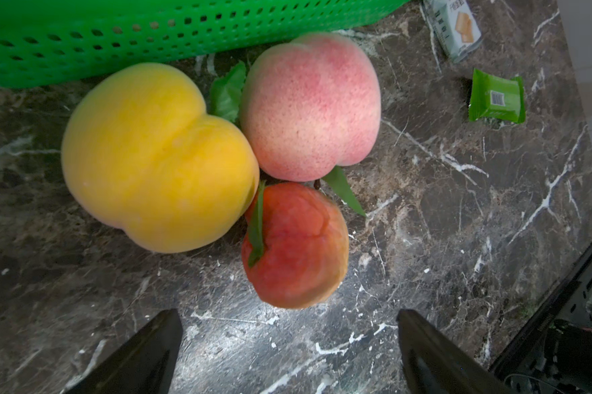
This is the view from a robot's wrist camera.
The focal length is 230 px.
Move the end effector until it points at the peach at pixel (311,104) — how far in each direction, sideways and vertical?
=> The alignment correction needed for the peach at pixel (311,104) in the gripper's frame is 1.1 cm to the right and 7.5 cm up.
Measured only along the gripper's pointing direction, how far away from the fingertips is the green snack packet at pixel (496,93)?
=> The approach depth from the fingertips to the green snack packet at pixel (496,93) is about 20.8 cm.
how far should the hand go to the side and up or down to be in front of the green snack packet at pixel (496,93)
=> The gripper is lined up with the green snack packet at pixel (496,93) once it moves 23.3 cm to the right and 6.7 cm up.
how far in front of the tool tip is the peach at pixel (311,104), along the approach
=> Moving straight along its axis, the tool tip reaches the level of the peach at pixel (311,104) after 4.9 cm.
